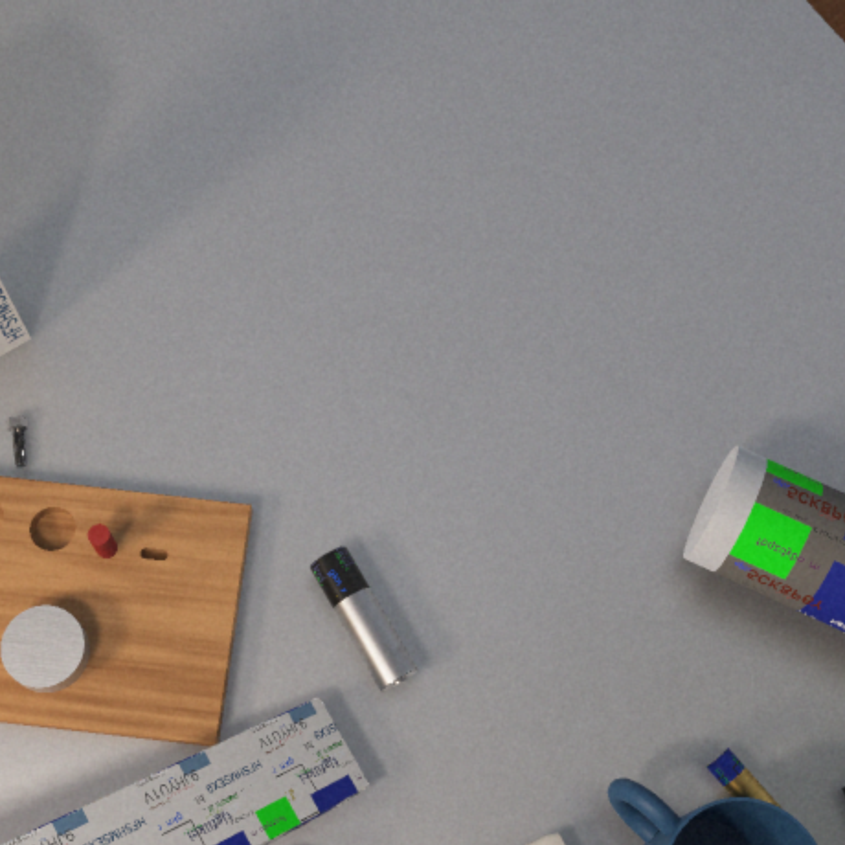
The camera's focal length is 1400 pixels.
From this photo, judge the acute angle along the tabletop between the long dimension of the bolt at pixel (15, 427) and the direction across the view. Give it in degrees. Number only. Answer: 79
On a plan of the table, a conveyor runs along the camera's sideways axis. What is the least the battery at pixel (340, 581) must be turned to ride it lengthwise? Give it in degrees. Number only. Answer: 59
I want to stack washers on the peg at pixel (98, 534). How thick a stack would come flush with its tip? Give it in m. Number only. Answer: 0.026
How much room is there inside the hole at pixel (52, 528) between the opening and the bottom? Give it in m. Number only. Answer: 0.010
